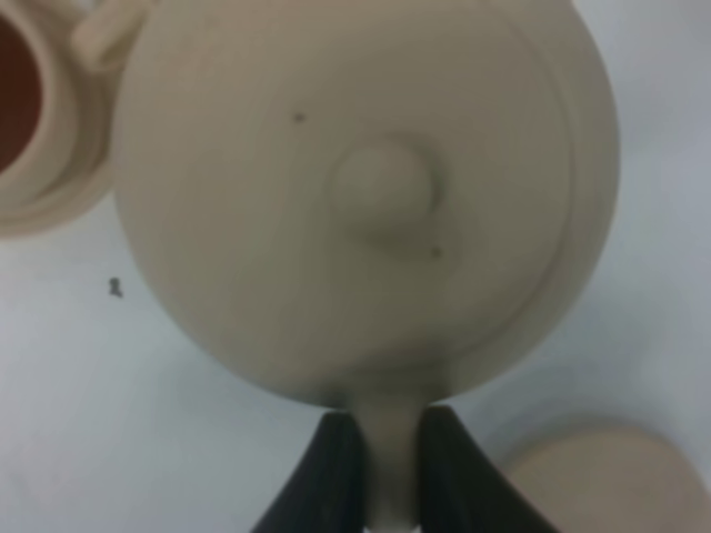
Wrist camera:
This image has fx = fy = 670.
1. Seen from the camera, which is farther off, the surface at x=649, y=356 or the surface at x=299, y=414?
the surface at x=649, y=356
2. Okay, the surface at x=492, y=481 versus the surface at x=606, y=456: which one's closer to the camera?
the surface at x=492, y=481
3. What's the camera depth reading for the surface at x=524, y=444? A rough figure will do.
250 millimeters
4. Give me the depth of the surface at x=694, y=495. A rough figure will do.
263 millimeters
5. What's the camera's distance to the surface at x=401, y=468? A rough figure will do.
107 millimeters
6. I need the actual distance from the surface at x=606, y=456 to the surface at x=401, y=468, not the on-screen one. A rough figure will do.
174 millimeters
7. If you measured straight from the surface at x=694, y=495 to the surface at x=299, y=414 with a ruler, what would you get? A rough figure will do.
159 millimeters
